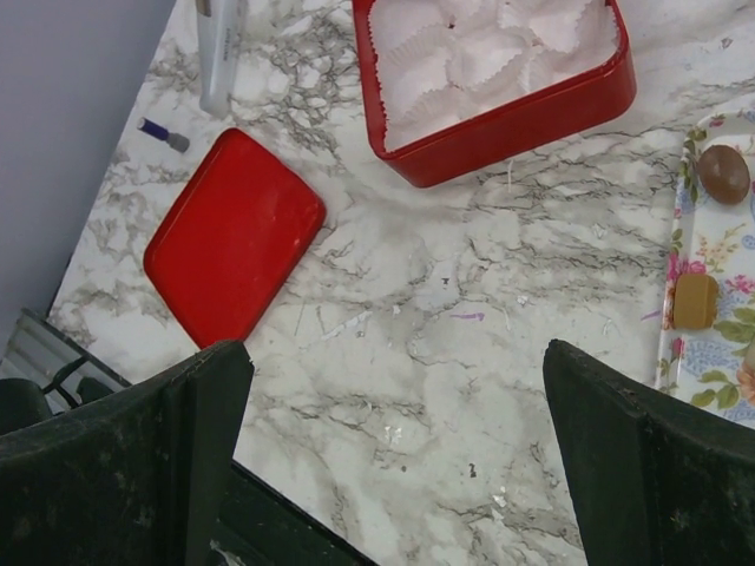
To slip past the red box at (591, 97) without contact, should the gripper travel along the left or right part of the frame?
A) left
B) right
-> A
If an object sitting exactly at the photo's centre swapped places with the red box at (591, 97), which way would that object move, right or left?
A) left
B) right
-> B
